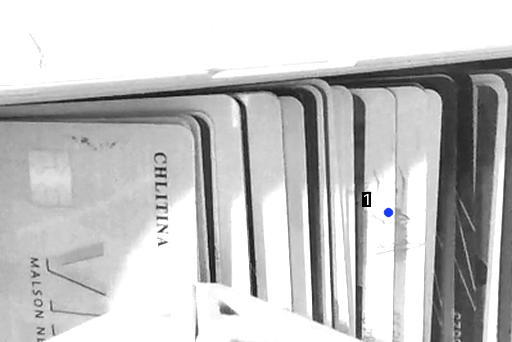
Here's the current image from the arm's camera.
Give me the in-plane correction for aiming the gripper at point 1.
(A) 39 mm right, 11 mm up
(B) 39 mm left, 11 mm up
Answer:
(A)
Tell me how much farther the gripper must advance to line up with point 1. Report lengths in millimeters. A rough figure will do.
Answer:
16 mm.
